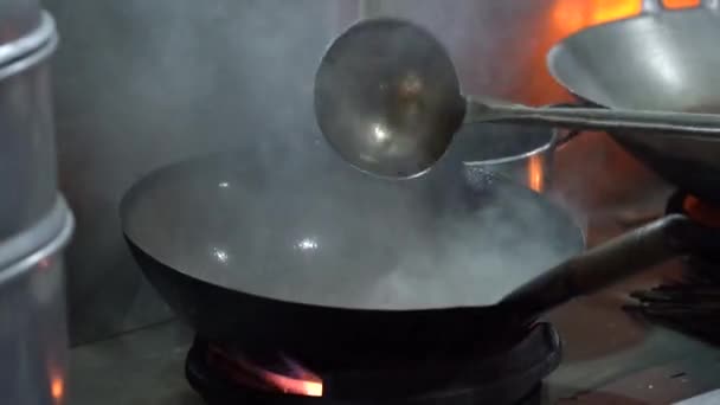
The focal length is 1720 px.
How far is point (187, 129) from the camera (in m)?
1.520
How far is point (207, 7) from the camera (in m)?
1.496
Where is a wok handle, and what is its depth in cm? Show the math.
Pixel: (606, 264)
Endpoints: (502, 304), (699, 226)
Apparent size = √((699 - 502)² + (304 - 226)²) = 212 px
Actual size ≈ 14.9 cm
Depth = focal length × actual size / apparent size = 1720 × 14.9 / 212 = 120.9 cm
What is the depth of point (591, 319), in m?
1.536
